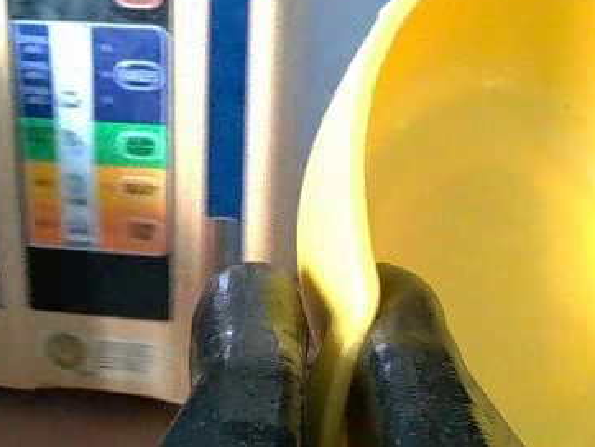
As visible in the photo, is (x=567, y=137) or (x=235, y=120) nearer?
(x=567, y=137)

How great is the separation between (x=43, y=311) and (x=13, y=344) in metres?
0.025

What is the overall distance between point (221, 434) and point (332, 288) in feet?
0.095

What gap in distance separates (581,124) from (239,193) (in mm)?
163

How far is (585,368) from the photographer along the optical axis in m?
0.160

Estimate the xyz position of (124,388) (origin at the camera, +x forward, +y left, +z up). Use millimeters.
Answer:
(322, 87, -83)

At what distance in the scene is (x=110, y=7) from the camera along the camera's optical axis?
0.934 feet

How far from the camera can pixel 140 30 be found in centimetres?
28.6

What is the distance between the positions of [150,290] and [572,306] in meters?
0.201

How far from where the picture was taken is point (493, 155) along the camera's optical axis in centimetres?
16.4

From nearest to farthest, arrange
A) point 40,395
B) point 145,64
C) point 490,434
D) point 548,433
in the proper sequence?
point 490,434 < point 548,433 < point 145,64 < point 40,395

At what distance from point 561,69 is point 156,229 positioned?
0.640 ft

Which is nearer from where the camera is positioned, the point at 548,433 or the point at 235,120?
the point at 548,433

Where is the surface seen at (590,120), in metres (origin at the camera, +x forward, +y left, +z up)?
(0.167, -0.072, 0.025)

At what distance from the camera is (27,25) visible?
28.9 centimetres

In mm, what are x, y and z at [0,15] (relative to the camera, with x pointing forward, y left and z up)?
(289, 129, 90)

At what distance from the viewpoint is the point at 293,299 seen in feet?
0.277

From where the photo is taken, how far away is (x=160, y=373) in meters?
0.320

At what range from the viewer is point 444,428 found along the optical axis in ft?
0.204

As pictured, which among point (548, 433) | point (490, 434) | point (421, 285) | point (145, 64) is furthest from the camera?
point (145, 64)

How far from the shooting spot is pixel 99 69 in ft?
0.954

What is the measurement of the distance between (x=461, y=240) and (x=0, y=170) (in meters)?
0.229
